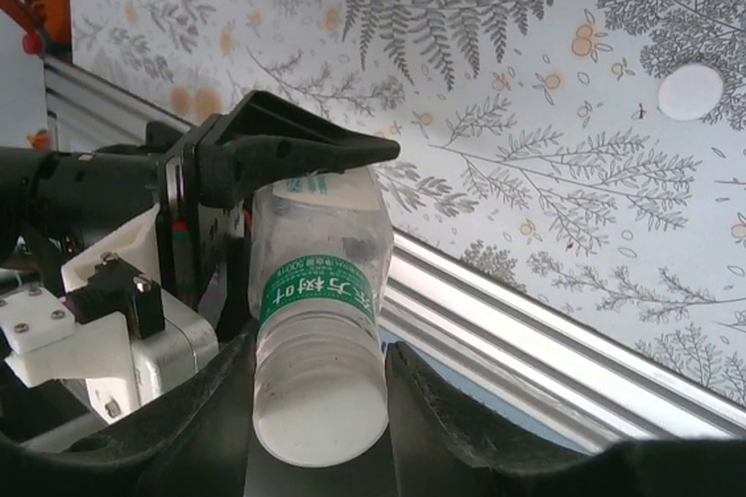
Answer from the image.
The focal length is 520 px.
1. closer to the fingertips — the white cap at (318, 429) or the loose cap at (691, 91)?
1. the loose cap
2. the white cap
2
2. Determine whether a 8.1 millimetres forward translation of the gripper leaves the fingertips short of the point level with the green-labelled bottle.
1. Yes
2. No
1
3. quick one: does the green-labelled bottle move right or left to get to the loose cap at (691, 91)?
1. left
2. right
2
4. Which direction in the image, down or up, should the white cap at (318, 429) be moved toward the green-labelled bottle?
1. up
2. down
1
